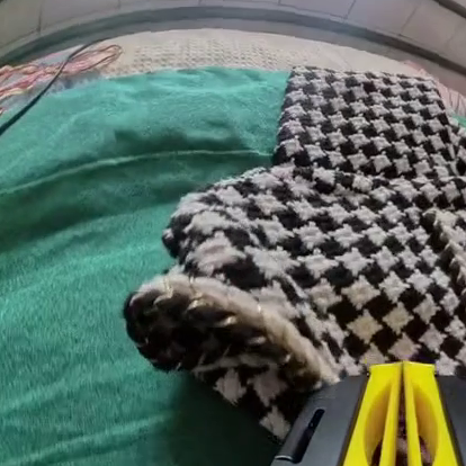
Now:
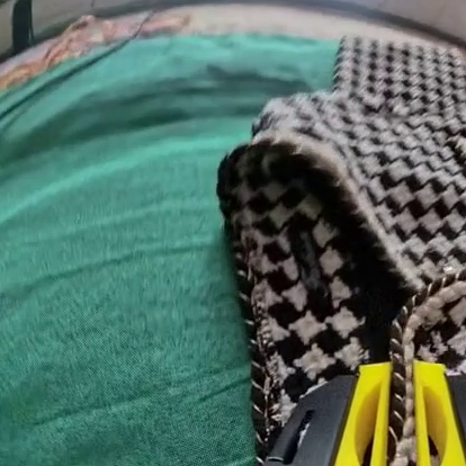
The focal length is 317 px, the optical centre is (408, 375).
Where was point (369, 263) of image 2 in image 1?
hidden
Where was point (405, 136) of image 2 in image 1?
[370, 226]
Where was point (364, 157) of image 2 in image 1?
[315, 283]
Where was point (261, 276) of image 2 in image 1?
moved
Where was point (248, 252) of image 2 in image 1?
moved
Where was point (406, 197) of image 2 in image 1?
[375, 326]
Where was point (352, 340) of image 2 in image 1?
out of view
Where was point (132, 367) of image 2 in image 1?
out of view
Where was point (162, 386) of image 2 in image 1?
out of view
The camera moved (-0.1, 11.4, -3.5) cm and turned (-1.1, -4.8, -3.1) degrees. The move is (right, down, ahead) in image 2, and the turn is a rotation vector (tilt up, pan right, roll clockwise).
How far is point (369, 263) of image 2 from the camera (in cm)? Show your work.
Match in image 1: hidden, so can't triangulate
Depth by eye ≈ 22.6 cm
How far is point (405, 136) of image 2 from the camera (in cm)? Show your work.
Match in image 1: (370, 226)
Lens distortion: too large to triangulate
Depth by eye ≈ 25.9 cm
